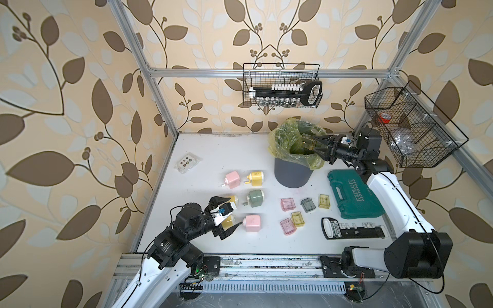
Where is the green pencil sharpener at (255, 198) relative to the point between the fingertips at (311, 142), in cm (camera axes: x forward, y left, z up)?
11.8, 22.2, -24.8
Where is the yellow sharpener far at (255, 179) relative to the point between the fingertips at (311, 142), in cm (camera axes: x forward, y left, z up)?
19.7, 22.0, -17.2
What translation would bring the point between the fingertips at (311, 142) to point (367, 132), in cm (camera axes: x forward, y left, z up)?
-15.4, -12.8, 2.3
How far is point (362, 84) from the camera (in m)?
0.996
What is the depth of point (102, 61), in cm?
68.1
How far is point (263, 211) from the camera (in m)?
0.915
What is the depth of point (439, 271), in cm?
41.6
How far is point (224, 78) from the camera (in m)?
0.969
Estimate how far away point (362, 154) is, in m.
0.600
